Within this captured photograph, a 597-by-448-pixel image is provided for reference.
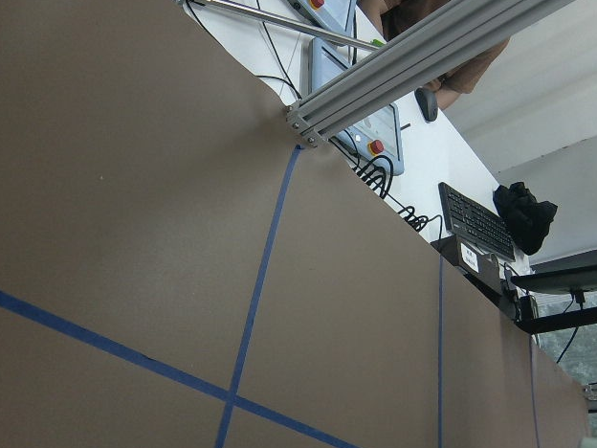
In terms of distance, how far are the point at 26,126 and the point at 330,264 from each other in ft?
1.259

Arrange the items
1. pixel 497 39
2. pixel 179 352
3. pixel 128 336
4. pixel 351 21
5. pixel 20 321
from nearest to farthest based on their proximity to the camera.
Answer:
pixel 20 321, pixel 128 336, pixel 179 352, pixel 497 39, pixel 351 21

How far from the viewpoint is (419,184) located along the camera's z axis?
3.638 ft

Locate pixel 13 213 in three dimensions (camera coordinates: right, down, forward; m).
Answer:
(-0.222, -0.008, 0.346)

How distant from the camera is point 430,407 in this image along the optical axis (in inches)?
26.59

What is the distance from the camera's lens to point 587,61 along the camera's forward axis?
2135 millimetres

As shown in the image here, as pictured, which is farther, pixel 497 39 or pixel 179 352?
pixel 497 39

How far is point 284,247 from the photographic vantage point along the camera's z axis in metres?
0.551

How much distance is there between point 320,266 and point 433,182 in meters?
0.695

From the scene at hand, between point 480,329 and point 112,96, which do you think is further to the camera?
point 480,329

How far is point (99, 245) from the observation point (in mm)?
387

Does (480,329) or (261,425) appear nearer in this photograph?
(261,425)

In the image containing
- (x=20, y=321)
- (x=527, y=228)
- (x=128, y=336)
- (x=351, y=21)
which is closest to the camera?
(x=20, y=321)

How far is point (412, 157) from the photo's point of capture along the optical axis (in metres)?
1.132

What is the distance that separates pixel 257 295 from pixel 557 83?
2334 millimetres

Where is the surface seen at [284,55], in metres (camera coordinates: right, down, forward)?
(-0.027, -0.331, 0.871)

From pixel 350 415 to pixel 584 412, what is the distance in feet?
3.303

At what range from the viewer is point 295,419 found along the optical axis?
1.584ft

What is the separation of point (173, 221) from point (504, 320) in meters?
0.826

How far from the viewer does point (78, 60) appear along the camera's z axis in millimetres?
426

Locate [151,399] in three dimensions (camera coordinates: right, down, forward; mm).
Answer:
(-125, 150, 379)

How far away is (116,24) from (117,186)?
0.185 metres

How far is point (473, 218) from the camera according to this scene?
126.9 cm
